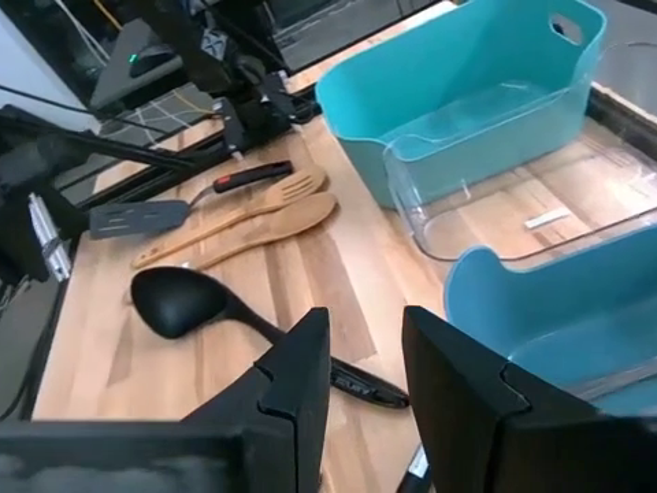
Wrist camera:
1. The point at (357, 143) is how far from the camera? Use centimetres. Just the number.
42.8
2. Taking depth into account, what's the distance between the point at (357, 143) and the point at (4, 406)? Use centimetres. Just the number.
52.9
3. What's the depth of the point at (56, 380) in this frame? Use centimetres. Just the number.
53.7
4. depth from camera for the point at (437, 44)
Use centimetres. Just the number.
54.3
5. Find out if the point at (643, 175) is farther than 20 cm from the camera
Yes
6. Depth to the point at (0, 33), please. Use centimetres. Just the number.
287.8
